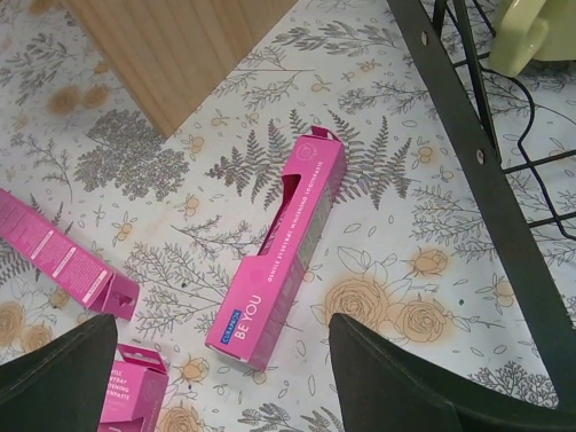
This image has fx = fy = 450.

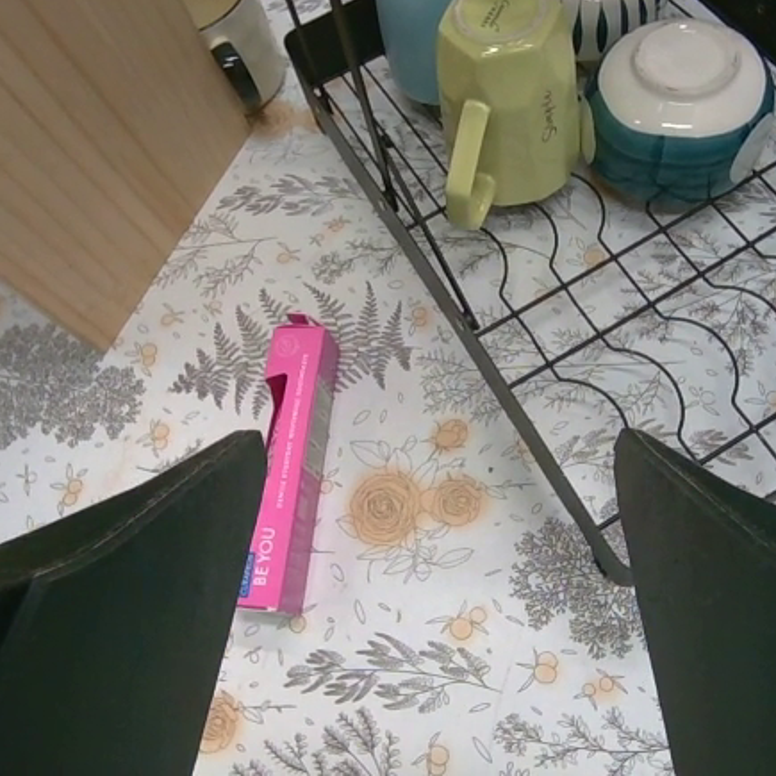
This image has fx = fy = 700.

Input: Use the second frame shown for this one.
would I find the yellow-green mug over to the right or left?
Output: Right
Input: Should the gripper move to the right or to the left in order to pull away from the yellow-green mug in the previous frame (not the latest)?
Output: Left
